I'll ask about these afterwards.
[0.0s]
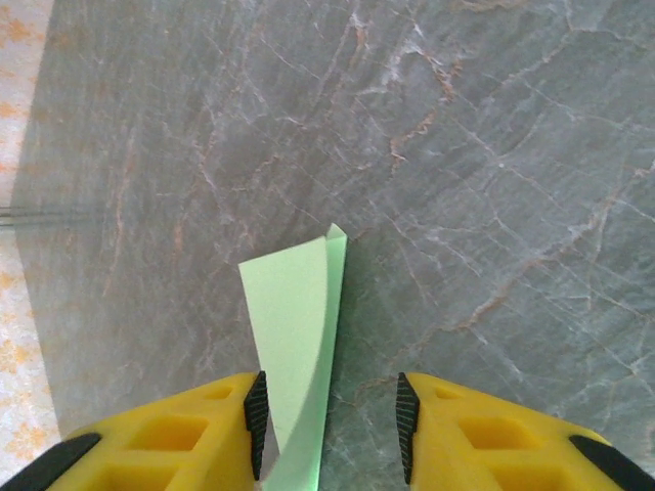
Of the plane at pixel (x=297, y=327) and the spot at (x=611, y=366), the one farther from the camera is the plane at pixel (x=297, y=327).
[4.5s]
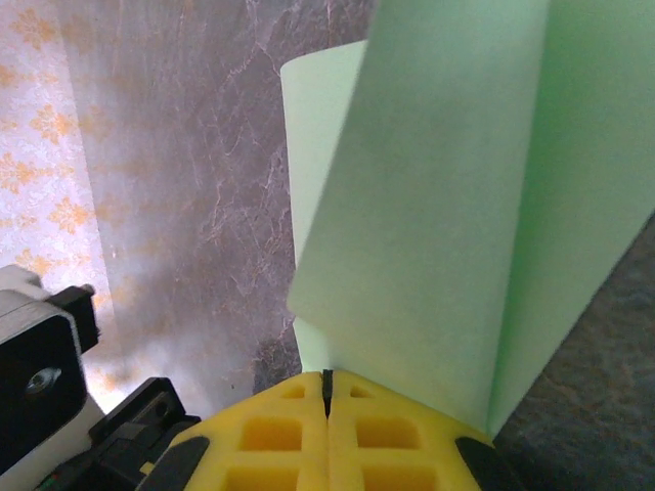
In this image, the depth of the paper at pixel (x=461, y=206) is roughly 2.4 in.
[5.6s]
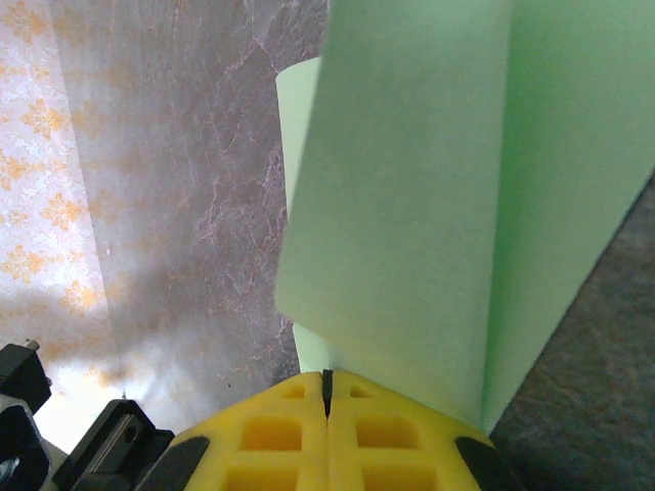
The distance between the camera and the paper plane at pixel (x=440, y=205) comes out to 2.5 in.
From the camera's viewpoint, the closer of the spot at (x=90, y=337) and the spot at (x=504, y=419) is the spot at (x=504, y=419).
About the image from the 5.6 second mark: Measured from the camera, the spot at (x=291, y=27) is 3.6 in away.
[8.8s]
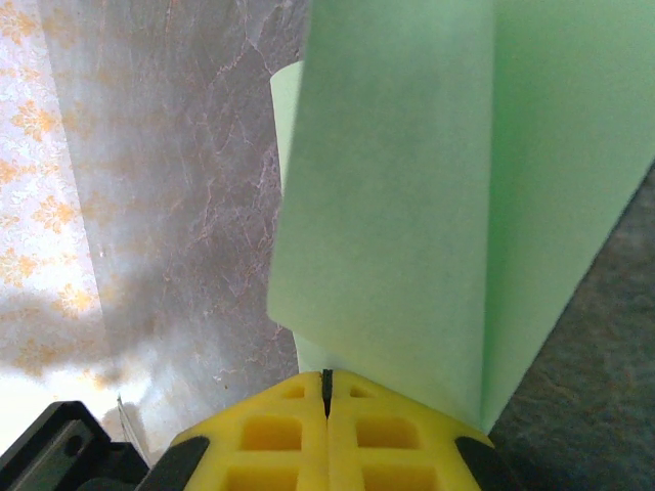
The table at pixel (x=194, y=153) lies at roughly 6.0 in from the camera.
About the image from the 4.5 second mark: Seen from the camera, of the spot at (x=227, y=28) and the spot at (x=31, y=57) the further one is the spot at (x=31, y=57).
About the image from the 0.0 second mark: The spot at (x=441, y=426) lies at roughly 2.6 in from the camera.
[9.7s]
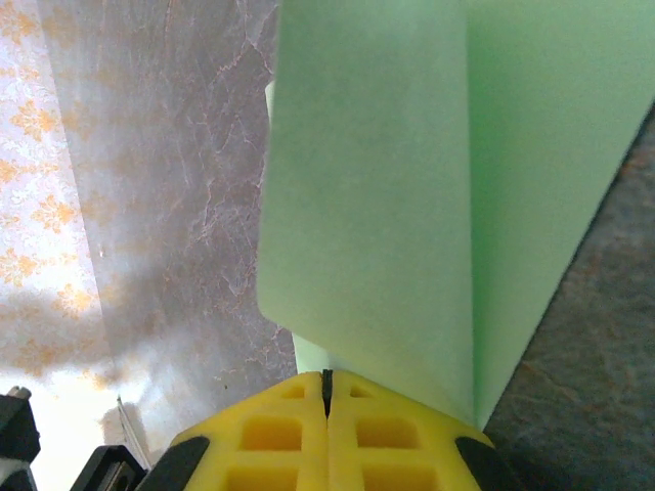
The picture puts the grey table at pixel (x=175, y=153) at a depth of 6.8 in.
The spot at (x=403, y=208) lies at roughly 2.8 in from the camera.
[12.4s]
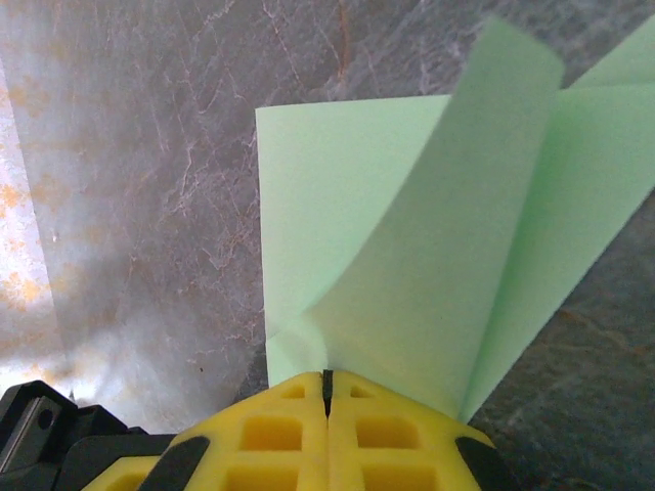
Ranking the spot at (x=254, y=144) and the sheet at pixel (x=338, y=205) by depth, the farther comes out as the spot at (x=254, y=144).
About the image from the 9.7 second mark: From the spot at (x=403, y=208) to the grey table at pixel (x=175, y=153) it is 5.2 in.
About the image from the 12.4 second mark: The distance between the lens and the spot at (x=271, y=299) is 4.4 in.
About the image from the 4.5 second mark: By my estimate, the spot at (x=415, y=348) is 2.9 in from the camera.
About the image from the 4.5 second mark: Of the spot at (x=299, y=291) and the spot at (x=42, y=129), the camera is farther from the spot at (x=42, y=129).
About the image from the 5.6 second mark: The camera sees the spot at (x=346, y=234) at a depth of 3.3 in.
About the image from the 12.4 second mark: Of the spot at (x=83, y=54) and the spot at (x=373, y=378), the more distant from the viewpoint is the spot at (x=83, y=54).
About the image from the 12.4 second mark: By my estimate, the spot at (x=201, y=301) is 5.9 in from the camera.
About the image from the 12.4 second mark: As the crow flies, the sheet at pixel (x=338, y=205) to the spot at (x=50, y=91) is 12.9 in.
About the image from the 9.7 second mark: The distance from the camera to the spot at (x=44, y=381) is 24.0 in.
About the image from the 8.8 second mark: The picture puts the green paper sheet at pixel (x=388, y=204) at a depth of 2.9 in.
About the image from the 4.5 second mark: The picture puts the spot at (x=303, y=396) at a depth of 3.1 in.
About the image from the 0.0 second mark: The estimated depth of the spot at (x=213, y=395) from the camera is 3.1 in.
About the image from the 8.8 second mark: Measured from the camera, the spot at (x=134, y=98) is 8.4 in away.
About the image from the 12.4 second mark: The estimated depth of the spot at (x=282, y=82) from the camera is 3.6 in.
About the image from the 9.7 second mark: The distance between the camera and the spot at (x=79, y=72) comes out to 14.0 in.
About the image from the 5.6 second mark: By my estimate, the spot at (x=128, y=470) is 6.0 in from the camera.
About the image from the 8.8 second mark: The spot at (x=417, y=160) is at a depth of 2.6 in.
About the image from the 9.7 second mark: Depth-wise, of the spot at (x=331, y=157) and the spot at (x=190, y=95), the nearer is the spot at (x=331, y=157).
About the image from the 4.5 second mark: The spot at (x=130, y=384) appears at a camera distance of 23.3 in.
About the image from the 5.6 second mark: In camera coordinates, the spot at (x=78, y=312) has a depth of 25.0 in.
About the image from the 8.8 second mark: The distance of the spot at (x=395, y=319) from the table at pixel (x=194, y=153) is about 4.3 in.
